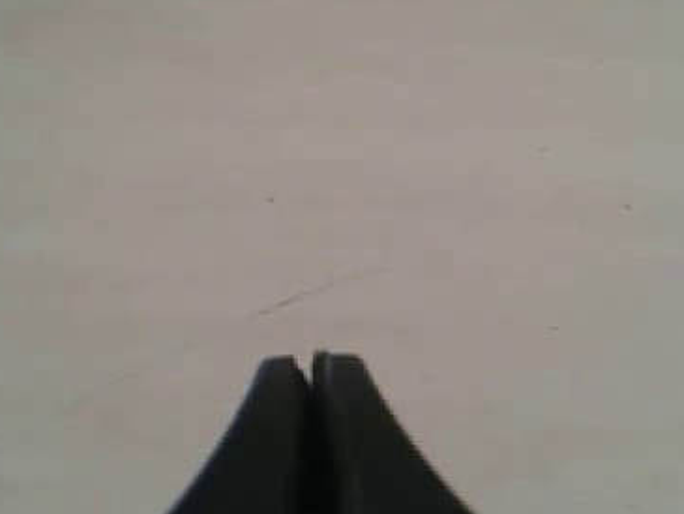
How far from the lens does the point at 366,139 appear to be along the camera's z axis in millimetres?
483

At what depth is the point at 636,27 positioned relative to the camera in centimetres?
60.1

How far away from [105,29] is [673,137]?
339mm

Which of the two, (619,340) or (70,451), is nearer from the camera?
(70,451)

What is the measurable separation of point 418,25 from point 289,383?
0.511 meters

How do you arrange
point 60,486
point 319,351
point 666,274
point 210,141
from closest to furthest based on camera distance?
1. point 60,486
2. point 319,351
3. point 666,274
4. point 210,141

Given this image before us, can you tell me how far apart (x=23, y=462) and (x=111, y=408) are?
0.115 feet

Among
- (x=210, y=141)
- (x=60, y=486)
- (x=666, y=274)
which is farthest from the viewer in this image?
(x=210, y=141)

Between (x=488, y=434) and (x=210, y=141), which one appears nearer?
(x=488, y=434)

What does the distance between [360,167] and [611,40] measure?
0.729 feet

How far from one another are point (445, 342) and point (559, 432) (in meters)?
0.056

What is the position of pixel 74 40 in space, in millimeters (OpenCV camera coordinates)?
(-163, -132, 548)

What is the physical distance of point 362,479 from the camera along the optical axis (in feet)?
0.286

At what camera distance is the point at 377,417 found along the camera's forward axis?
10.0 cm

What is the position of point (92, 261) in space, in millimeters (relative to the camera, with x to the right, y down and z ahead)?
(-108, 2, 396)

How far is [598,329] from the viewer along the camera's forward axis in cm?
38.6

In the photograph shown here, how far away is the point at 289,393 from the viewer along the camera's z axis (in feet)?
0.345

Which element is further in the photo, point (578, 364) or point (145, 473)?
point (578, 364)

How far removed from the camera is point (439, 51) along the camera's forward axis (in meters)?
0.563

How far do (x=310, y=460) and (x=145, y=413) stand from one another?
252 mm

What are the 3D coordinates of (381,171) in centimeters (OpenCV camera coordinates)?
(2.0, -4.3, 46.2)

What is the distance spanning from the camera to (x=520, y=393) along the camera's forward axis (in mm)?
357

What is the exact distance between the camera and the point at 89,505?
30.7 cm
